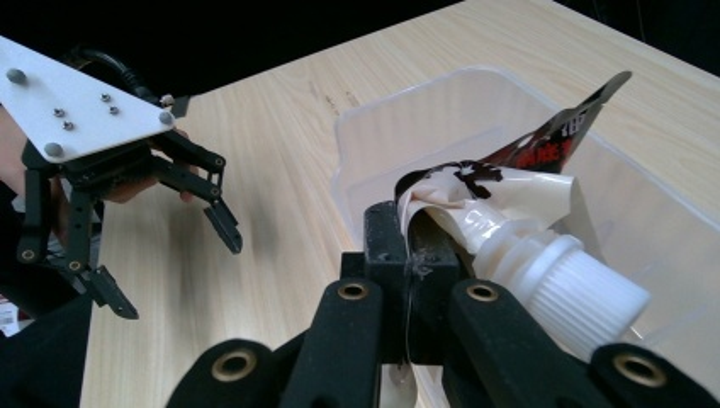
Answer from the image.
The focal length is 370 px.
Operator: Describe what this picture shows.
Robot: A black gripper in the foreground is at a clear plastic container holding packaging with a white ribbed cap, while another gripper with a white plate is held over the light wooden table on the left.
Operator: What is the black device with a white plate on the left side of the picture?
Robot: A second gripper
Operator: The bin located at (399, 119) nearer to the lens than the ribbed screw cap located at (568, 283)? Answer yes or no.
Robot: No.
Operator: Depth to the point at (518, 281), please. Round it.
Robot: 9 centimeters.
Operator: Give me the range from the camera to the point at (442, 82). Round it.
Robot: 27 centimeters.
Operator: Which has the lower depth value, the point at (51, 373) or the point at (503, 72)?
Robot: The point at (503, 72).
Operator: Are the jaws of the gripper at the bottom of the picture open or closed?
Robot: They are closed together.
